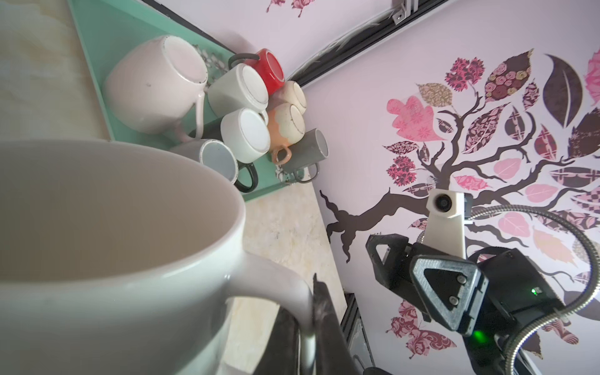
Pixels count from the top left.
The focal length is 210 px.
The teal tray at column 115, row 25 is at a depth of 27.7 centimetres.
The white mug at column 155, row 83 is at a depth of 21.9 centimetres.
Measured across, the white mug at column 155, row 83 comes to 10.9 centimetres.
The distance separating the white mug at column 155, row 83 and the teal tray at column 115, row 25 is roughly 14.8 centimetres.
